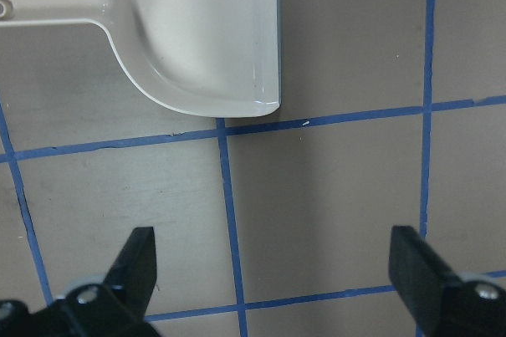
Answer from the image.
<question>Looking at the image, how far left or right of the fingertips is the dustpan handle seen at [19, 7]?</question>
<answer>Approximately 21.0 cm left.</answer>
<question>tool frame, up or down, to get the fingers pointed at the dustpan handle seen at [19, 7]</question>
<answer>Move the gripper up.</answer>
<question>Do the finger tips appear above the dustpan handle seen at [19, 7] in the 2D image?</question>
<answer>No.</answer>
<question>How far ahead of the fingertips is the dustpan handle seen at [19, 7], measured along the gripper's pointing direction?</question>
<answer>About 19.8 cm.</answer>
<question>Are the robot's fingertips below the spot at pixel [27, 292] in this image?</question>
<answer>No.</answer>
